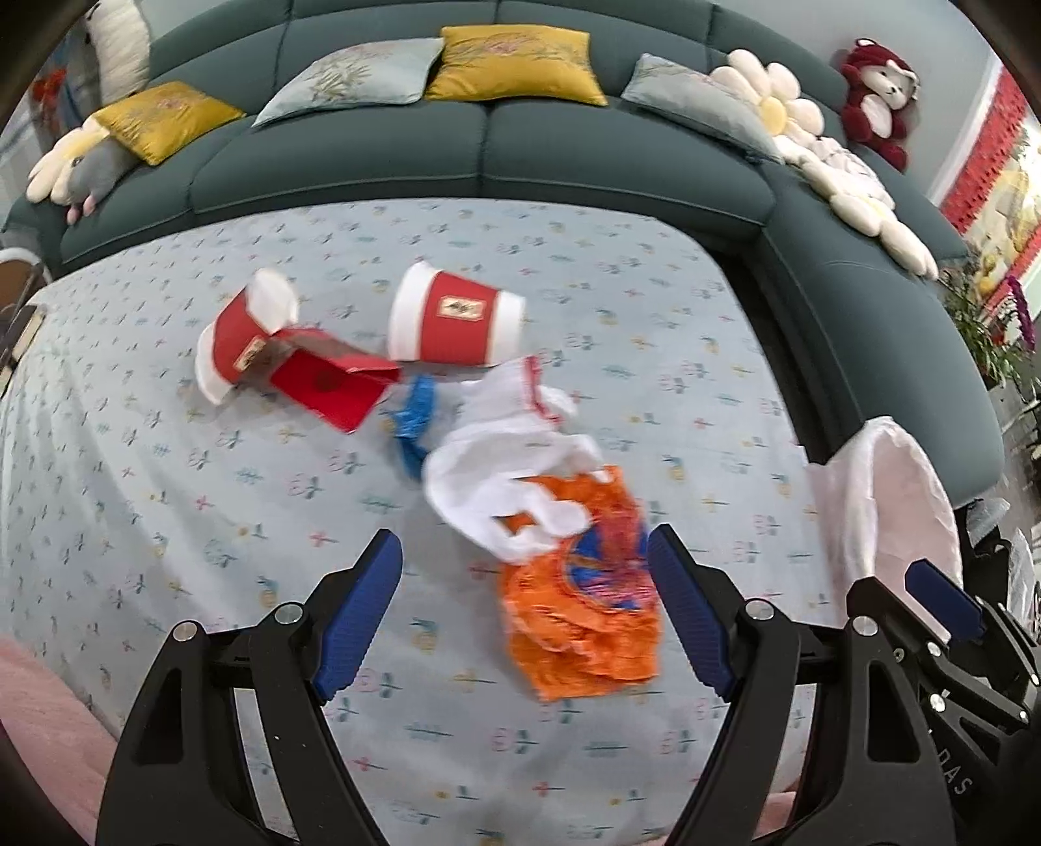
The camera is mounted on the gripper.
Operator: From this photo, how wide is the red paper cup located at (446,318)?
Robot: 8.9 centimeters
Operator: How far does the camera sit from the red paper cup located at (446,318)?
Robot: 25.6 centimeters
